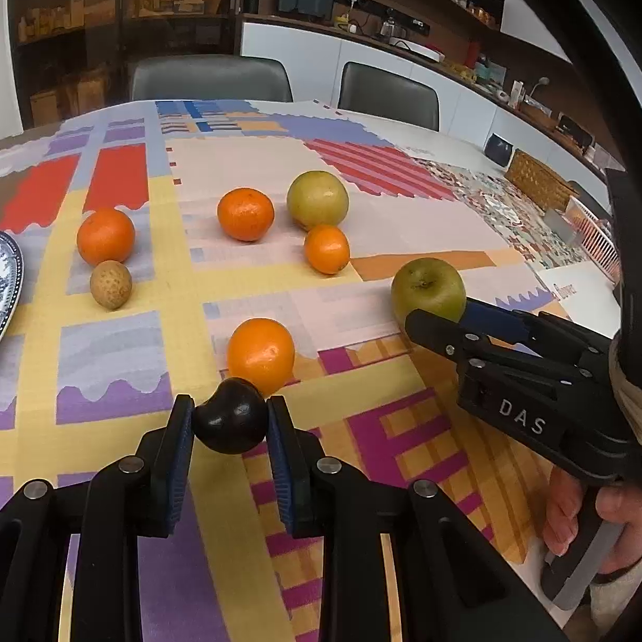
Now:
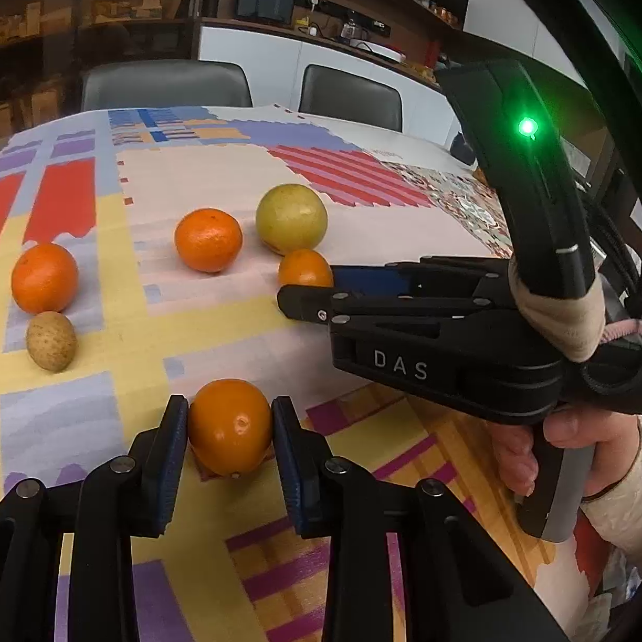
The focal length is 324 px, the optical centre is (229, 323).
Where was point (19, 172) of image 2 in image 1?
[74, 154]
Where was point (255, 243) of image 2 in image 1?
[286, 220]
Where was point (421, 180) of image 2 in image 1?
[449, 177]
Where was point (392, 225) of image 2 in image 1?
[413, 214]
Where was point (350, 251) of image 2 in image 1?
[371, 232]
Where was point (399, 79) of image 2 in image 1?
[438, 78]
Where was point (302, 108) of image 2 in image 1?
[341, 105]
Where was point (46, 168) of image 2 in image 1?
[100, 151]
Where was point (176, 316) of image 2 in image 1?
[216, 273]
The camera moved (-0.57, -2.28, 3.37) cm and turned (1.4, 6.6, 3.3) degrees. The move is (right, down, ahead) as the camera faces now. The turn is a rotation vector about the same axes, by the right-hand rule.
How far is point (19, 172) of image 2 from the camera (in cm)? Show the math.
Same point in image 1: (74, 154)
Lens distortion: too large to triangulate
Estimated depth: about 29.6 cm
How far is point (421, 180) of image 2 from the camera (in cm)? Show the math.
Same point in image 1: (449, 177)
Lens distortion: too large to triangulate
Estimated depth: about 41.9 cm
